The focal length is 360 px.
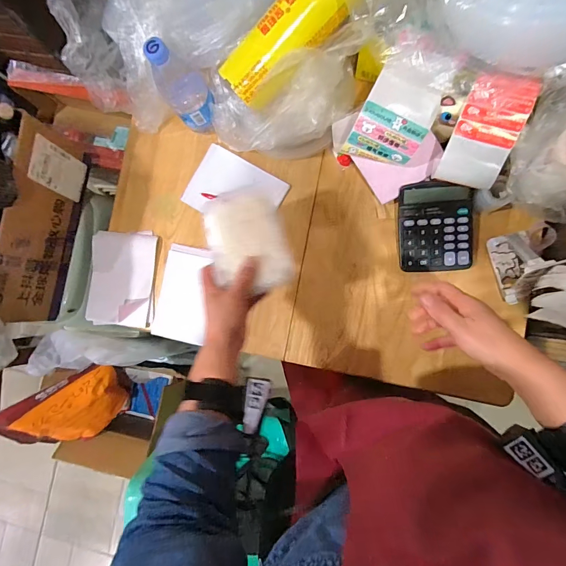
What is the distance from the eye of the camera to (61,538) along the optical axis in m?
1.465

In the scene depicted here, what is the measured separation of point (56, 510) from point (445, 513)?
5.757 feet

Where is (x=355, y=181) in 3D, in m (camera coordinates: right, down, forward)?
(0.129, -0.182, 0.639)

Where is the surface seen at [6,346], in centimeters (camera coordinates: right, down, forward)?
(-43.3, 10.0, 56.1)

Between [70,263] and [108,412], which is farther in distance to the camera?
[108,412]

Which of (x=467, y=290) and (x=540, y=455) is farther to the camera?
(x=467, y=290)

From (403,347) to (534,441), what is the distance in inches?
10.99

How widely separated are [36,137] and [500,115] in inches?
27.80

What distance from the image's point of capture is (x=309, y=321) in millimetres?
636

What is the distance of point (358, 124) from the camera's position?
527mm

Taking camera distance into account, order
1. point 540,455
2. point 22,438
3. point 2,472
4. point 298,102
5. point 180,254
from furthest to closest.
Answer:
point 2,472
point 22,438
point 180,254
point 298,102
point 540,455

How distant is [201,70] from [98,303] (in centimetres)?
45.7

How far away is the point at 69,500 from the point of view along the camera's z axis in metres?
1.459

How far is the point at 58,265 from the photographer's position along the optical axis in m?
0.678

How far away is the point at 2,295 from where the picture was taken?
56.6 centimetres

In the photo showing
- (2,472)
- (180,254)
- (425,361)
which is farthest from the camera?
(2,472)

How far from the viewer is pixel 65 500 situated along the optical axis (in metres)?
1.453

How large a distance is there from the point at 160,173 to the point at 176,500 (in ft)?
1.862

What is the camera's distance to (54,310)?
688 millimetres

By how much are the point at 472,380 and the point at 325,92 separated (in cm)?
49.7

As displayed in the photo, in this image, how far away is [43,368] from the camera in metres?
1.051

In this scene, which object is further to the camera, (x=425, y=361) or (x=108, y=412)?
(x=108, y=412)

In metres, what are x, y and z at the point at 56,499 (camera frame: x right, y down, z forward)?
(-0.905, 0.867, 1.434)
